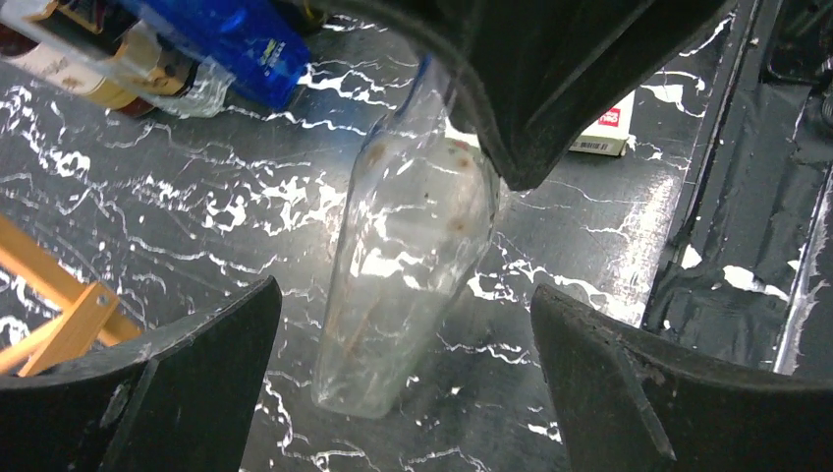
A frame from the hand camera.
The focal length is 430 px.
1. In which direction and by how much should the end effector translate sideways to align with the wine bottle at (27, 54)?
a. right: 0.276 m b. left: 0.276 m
b
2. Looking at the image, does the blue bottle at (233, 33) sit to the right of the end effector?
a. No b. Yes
a
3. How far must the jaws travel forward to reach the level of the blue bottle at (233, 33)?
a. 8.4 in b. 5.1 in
a
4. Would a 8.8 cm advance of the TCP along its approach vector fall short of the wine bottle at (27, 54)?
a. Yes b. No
a
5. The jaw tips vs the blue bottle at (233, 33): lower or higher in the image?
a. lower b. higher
a
